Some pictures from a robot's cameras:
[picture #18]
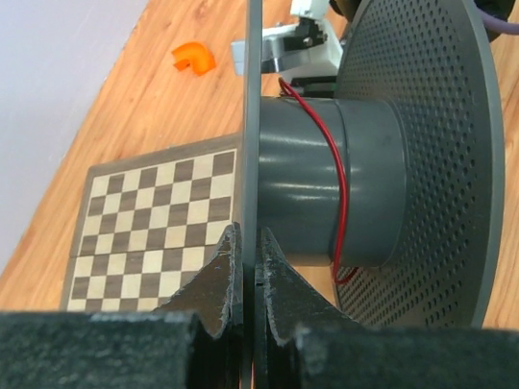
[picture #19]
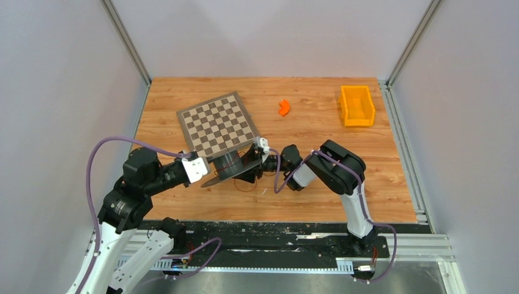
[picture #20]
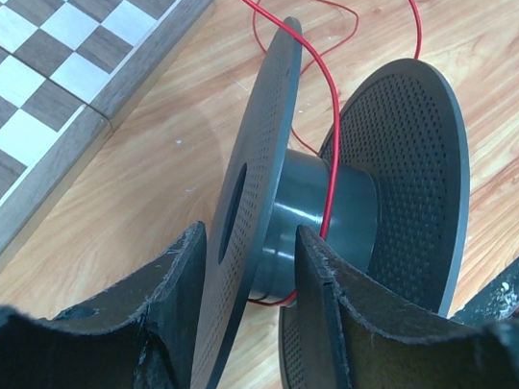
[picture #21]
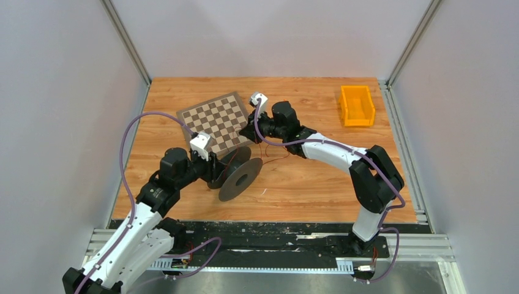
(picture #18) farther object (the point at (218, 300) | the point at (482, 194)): The point at (482, 194).
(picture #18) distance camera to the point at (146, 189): 0.565 metres.
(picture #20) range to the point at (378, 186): 0.197 metres.
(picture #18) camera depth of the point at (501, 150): 0.105 metres.
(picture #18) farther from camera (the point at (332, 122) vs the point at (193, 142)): The point at (193, 142).
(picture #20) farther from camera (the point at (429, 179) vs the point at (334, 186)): The point at (334, 186).
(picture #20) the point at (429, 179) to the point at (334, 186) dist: 0.044 metres.
